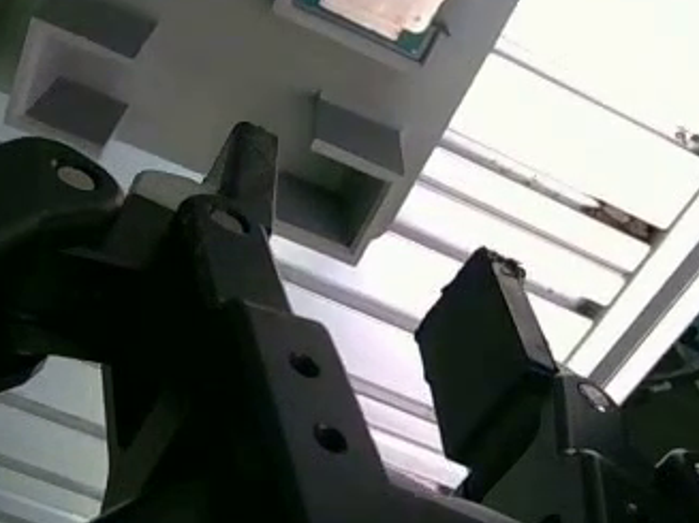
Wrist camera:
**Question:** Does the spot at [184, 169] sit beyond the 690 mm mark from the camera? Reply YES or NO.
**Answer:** NO

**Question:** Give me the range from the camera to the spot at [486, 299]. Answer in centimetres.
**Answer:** ~14.4 cm

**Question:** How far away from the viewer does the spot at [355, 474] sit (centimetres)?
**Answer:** ~7.6 cm

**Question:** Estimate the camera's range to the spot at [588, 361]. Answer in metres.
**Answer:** ~0.370 m

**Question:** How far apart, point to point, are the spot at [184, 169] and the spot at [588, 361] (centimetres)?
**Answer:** ~19.0 cm

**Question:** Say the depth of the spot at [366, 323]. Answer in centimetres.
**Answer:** ~36.0 cm

